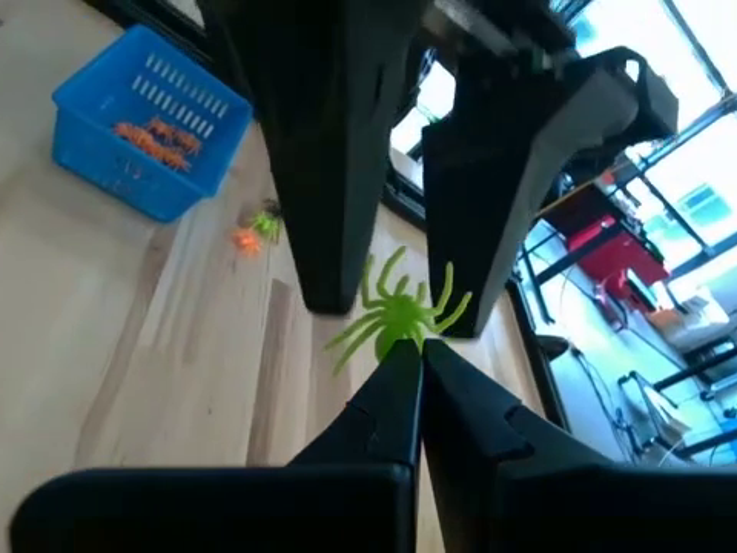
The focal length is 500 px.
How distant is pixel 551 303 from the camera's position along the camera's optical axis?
11.660 feet

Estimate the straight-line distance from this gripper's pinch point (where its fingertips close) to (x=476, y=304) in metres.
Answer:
0.023

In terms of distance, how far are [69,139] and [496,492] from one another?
0.363 m

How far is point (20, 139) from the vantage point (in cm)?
34.4

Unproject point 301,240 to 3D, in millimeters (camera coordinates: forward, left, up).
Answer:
(104, 14, 7)

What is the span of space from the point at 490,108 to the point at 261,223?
1.148 ft

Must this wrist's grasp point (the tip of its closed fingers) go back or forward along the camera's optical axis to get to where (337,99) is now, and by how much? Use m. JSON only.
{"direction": "back", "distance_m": 0.017}

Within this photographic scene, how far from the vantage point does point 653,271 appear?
13.935 feet

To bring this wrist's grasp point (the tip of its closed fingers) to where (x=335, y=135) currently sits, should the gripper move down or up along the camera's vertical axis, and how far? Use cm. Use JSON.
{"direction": "up", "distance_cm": 4.5}

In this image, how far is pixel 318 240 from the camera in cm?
10.0

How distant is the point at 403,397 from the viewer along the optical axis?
0.077m

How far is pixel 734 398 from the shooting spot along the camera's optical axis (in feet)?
12.117

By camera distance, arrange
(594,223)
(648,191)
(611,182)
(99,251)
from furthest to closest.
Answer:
(648,191) > (594,223) > (611,182) > (99,251)

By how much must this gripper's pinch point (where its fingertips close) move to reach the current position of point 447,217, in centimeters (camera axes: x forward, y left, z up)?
(3.2, -1.0, 3.5)

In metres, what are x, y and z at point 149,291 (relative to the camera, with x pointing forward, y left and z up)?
(0.344, 0.150, -0.010)

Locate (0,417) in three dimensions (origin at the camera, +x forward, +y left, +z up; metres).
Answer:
(0.246, 0.180, -0.069)

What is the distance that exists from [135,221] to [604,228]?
137.03 inches

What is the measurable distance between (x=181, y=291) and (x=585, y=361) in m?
3.459

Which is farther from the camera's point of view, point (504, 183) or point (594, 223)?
point (594, 223)

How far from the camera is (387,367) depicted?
9.0 cm

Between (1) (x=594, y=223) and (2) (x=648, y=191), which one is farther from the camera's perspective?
(2) (x=648, y=191)

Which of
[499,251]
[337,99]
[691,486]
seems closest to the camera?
[691,486]

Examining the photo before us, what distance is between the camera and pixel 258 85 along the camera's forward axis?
0.351 ft

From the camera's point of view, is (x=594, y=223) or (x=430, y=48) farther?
(x=594, y=223)

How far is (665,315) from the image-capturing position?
15.479 feet

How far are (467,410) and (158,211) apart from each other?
34.8cm
